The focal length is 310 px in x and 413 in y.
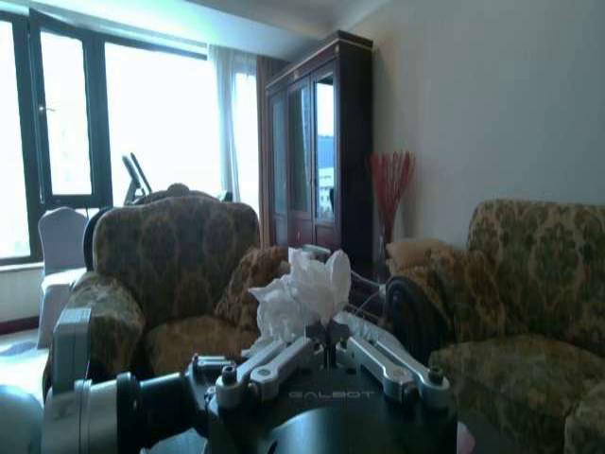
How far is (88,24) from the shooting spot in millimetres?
3377

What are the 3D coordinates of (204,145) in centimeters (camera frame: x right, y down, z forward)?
(-137.0, -88.7, 420.0)

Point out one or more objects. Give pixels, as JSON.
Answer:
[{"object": "tissue", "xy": [305, 286]}]

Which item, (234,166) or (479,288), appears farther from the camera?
(234,166)

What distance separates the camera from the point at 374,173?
2.78 meters

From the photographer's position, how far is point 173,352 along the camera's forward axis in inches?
57.05

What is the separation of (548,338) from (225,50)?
4.09m

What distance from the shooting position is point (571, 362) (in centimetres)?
132.6

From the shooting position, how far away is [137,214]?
5.935 feet

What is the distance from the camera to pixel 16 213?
3.27 m

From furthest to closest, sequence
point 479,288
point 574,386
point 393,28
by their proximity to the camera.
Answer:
1. point 393,28
2. point 479,288
3. point 574,386

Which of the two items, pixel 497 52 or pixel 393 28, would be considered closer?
pixel 497 52

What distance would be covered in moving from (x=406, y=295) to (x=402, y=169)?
1.30m

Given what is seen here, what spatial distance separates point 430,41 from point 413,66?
0.20 meters

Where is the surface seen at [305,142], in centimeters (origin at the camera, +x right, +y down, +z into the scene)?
(0.9, -74.2, 340.8)

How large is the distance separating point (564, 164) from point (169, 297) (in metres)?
2.42

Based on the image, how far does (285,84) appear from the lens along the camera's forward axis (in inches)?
146.71

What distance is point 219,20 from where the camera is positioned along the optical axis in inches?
124.68
